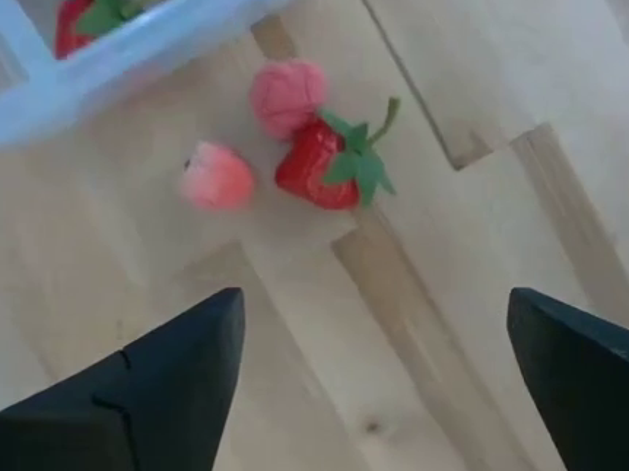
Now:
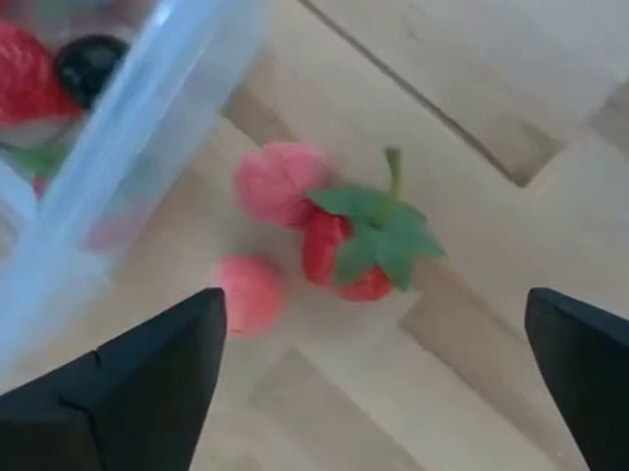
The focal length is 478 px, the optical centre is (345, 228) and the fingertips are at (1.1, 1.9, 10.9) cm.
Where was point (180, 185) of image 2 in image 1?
[180, 73]
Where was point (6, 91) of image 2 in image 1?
out of view
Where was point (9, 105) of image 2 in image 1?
out of view
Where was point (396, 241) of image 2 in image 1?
[367, 170]
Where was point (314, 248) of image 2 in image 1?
[306, 151]
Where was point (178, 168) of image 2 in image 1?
[187, 59]
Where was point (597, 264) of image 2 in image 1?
[486, 242]
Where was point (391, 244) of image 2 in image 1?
[364, 170]
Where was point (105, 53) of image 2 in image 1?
out of view
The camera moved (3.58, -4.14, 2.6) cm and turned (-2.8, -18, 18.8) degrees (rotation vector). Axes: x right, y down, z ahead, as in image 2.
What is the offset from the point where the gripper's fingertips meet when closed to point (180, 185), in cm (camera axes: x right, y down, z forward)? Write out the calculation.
In image 1: (180, 73)
Lens distortion: small
Without the rotation = (180, 73) rotated by (2.8, 18, -18.8) degrees = (291, 94)
Disparity in x = 291 - 180 = 111 px
Pixels from centre = 291 - 345 = -54 px
Depth = (focal length × move right - pixels from centre × move ahead) / disparity = (478 × 3.58 - (-54) × 2.6) / 111 = (1711.24 - (-140.4)) / 111 = 1851.64 / 111 = 16.7 cm
Right of the camera = (x - centre x) × depth / focal length = (180 - 345) × 16.7 / 478 = -5.8 cm
Down from the camera = (y - centre y) × depth / focal length = (185 - 228) × 16.7 / 478 = -1.5 cm
Offset = (right, down, depth) - fingertips = (-5.8, -1.5, 16.7) - (1.1, 1.9, 10.9) = (-6.9, -3.4, 5.8) cm
Would the fingertips close on that exact spot? no
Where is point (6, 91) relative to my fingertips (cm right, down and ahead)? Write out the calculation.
In image 1: out of view, so can't triangulate
Estimated depth ≈ 14.8 cm
Right of the camera = (x - centre x) × depth / focal length = (6 - 345) × 14.8 / 478 = -10.5 cm
Down from the camera = (y - centre y) × depth / focal length = (91 - 228) × 14.8 / 478 = -4.2 cm
Offset = (right, down, depth) - fingertips = (-10.5, -4.2, 14.8) - (1.1, 1.9, 10.9) = (-11.6, -6.1, 3.9) cm
Would the fingertips close on that exact spot? no
